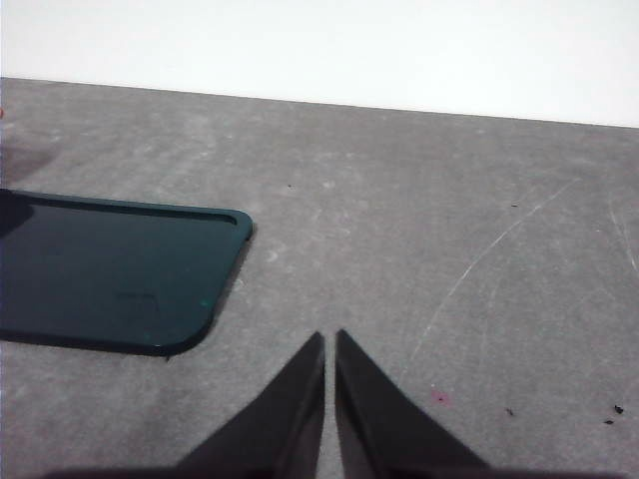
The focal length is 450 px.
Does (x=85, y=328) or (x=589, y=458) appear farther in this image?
(x=85, y=328)

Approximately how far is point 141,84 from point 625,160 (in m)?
0.69

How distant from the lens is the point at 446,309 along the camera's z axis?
31.2cm

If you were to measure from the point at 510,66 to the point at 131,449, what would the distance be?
0.64m

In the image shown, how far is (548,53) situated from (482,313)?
1.551 ft

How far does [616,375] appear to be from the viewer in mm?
269

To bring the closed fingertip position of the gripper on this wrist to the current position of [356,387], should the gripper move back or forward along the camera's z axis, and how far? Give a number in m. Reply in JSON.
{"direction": "back", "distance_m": 0.034}

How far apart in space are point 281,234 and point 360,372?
0.960 ft

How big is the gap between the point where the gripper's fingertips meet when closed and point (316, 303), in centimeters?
18.9

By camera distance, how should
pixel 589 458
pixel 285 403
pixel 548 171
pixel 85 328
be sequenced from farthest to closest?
pixel 548 171, pixel 85 328, pixel 589 458, pixel 285 403

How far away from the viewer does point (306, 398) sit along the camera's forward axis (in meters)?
0.09

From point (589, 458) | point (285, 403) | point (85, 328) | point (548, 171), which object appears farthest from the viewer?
point (548, 171)

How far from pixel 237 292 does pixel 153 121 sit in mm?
377

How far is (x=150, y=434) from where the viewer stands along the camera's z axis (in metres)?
0.23

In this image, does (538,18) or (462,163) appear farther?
(538,18)

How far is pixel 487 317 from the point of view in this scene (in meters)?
0.31

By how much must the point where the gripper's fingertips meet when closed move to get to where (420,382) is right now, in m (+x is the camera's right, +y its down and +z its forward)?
(0.052, 0.053, 0.135)

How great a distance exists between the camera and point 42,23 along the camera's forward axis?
26.37 inches

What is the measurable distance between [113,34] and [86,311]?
21.21 inches

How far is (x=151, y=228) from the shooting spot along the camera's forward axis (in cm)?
37.5

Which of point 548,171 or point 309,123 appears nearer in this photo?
point 548,171

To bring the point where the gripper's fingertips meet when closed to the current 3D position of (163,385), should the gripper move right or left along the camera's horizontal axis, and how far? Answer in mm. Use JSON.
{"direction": "left", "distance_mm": 91}

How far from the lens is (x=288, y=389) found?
0.09m

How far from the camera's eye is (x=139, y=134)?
555 mm

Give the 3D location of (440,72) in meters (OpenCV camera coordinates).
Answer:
(0.162, -0.237, 0.644)

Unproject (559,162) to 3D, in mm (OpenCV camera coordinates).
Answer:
(279, -92, 545)

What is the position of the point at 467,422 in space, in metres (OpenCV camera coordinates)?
(0.074, 0.097, 0.238)
